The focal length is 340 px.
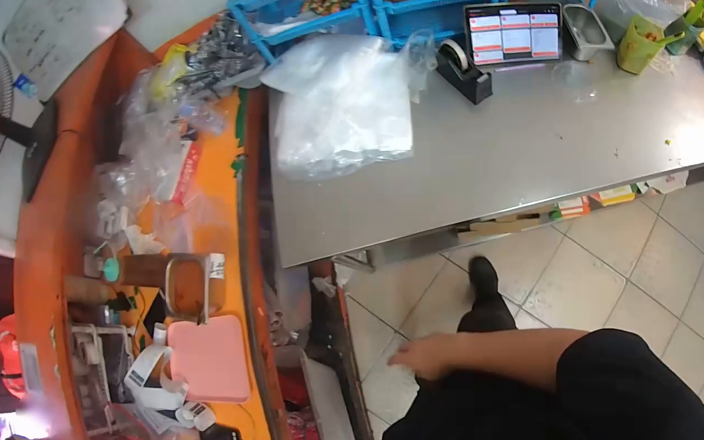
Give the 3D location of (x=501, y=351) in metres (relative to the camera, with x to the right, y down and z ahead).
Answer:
(0.207, 0.188, 0.428)

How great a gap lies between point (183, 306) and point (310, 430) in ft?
2.244

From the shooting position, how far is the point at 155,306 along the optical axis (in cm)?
94.9

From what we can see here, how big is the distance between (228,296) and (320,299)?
0.763 meters

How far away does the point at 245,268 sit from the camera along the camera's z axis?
2.746 ft

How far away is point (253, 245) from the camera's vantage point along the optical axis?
87.0cm

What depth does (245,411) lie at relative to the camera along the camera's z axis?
75.4cm

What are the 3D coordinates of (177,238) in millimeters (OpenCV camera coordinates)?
(-516, 44, 905)

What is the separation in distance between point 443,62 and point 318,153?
377 millimetres

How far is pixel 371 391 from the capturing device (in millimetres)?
1477

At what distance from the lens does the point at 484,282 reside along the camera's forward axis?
4.275 feet

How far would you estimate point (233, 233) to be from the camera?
0.858 m

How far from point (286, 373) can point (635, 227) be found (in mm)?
1727

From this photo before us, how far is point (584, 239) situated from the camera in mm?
1295

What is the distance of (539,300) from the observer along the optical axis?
52.62 inches

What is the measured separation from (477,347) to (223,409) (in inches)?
28.00

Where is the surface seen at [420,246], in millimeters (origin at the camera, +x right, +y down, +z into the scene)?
(293, 113, 1445)
